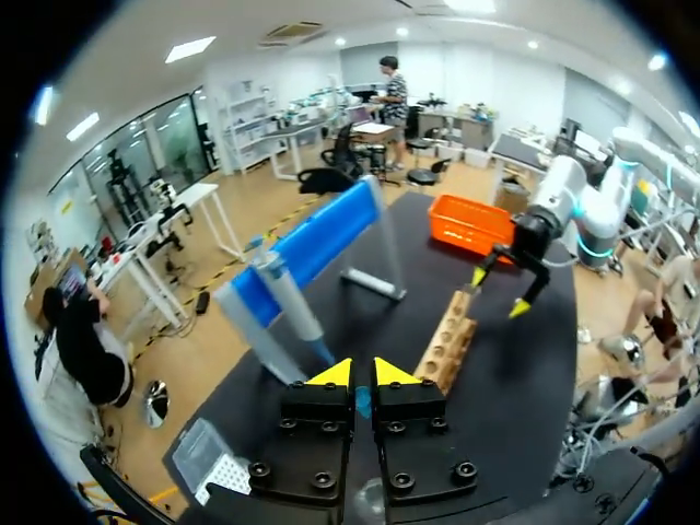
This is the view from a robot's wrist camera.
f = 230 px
From where the picture was taken, pixel (543, 349) is about 0.383 m away.
Looking through the camera, pixel (377, 319) is about 0.490 m away.
Measured point to point, pixel (301, 85) and pixel (236, 270) are 4.767 m apart.
Pixel (409, 420) appears at a camera distance of 0.073 m.
Along the camera's viewing axis, pixel (236, 270) is 1.799 m out.
Measured point to point, pixel (377, 319) and pixel (189, 325) are 1.678 m apart.
Comparing how far pixel (301, 85) and pixel (541, 310) are from the camera, the farther is pixel (301, 85).
Going straight from pixel (541, 310) to pixel (543, 349) covers 0.116 m.
